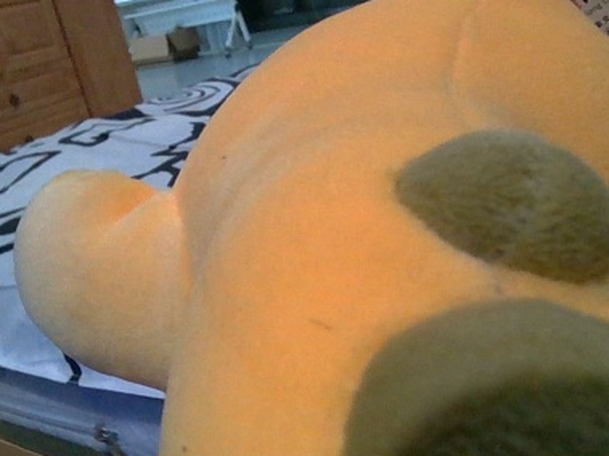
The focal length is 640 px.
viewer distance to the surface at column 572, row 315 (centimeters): 6.8
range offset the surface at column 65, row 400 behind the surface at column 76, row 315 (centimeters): 23.2
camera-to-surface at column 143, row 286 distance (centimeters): 12.0
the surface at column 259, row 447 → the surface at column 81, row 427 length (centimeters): 32.5
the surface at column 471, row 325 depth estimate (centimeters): 6.7
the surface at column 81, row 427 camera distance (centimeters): 35.9
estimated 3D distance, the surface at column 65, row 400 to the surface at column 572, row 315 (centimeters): 34.6
